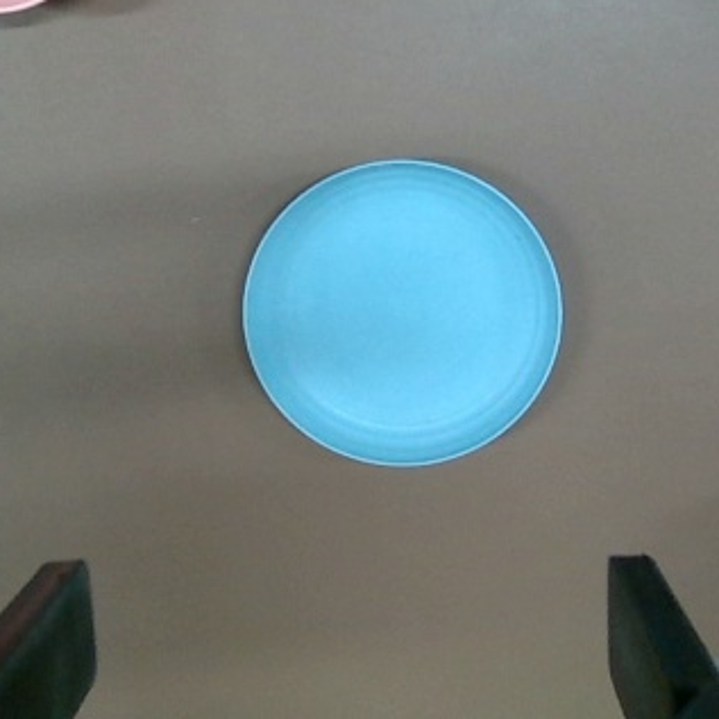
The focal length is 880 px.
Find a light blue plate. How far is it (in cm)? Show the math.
Position in the image: (402, 293)
Edge pixels: (243, 313), (561, 313)
Size in pixels = 561 - 243 = 318 px
Real size ≈ 20.2 cm
Distance = focal length · real size / size in pixels = 880 · 20.2 / 318 = 55.9 cm
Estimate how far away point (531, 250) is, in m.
0.55
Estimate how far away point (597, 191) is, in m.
0.55
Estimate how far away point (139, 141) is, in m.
0.55
